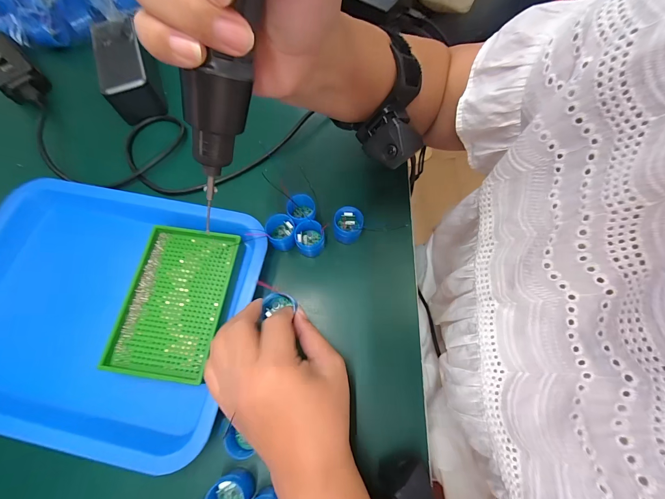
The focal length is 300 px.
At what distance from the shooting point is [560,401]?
178 mm

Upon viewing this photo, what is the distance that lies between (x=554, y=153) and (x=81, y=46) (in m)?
0.619

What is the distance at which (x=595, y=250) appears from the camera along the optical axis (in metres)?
0.175

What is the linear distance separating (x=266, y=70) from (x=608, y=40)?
19.0 cm

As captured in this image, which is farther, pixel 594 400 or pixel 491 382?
pixel 491 382

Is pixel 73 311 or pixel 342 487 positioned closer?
pixel 342 487

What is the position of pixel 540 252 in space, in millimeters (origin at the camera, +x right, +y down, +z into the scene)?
(137, 2, 197)

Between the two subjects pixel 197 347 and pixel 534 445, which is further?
pixel 197 347

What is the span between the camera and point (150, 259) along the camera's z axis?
29.7 centimetres

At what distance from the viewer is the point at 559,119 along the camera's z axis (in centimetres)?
18.5

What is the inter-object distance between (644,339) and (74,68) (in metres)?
0.684

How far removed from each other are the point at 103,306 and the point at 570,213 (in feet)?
1.404

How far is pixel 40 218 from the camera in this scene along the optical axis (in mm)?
319

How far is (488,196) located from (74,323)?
1.369 ft

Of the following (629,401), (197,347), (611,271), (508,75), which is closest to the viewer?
(629,401)

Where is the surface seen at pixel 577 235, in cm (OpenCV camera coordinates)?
(14.4, -0.8, 17.7)

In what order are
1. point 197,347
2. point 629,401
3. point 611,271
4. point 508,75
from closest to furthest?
point 629,401 < point 611,271 < point 508,75 < point 197,347

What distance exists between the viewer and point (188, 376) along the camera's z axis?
0.843ft

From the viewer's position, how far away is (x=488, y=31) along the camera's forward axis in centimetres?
86.6

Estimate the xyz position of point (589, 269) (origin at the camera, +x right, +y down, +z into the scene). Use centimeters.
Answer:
(15.5, 1.2, 18.1)

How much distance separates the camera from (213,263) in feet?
0.975

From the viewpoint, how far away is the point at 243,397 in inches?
7.34

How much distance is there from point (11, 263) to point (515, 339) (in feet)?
1.541
